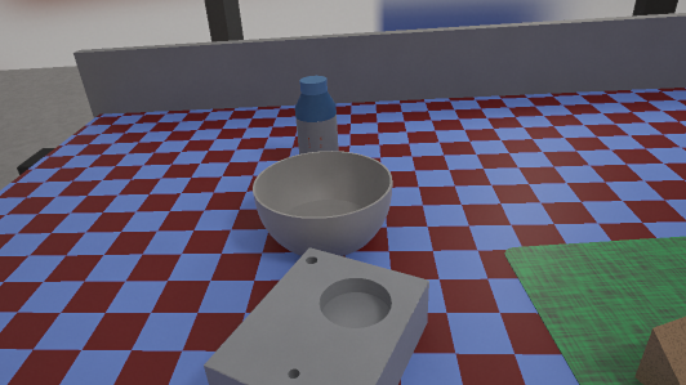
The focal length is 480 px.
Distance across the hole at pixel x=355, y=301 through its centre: 47 mm
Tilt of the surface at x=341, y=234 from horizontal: 80 deg
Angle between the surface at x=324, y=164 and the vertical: 5 deg
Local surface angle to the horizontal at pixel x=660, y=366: 90 deg
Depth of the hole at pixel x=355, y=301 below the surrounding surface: 13 mm
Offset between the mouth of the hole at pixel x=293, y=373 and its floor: 5 mm
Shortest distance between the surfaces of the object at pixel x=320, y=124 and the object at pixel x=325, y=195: 61 mm
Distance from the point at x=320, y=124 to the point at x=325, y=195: 88 mm
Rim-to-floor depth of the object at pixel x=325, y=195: 48 mm
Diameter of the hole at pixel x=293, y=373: 7 mm
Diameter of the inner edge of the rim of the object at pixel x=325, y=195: 121 mm
